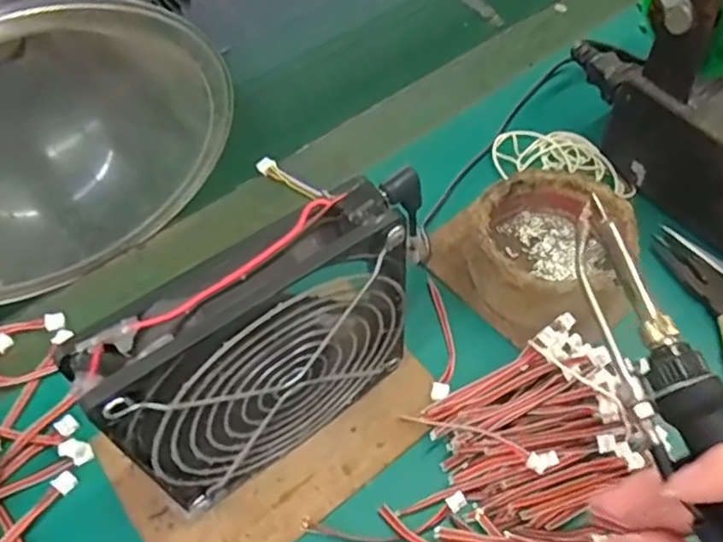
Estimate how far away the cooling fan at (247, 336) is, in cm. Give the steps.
Endpoints: (78, 402), (420, 198)
True span ≈ 16.1 cm
Span in pixels = √((420 − 78)² + (402 − 198)²) = 398 px
Focal length ≈ 640 px
Distance from the camera = focal length × true span ÷ span in pixels = 640 × 16.1 ÷ 398 = 25.9 cm
